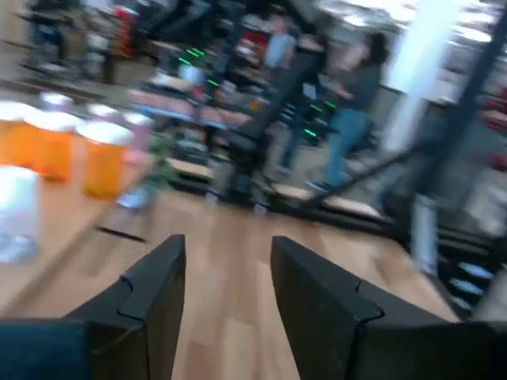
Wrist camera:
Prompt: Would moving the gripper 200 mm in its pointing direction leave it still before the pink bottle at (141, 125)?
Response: yes

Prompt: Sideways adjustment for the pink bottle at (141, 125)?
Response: left by 92 mm

